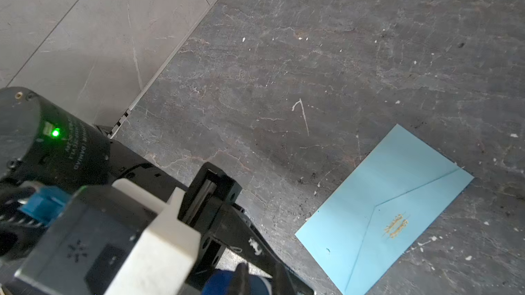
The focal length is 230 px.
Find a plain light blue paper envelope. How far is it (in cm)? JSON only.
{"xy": [405, 182], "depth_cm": 32.1}
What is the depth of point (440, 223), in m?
0.295
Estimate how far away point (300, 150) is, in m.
0.391
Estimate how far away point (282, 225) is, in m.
0.363
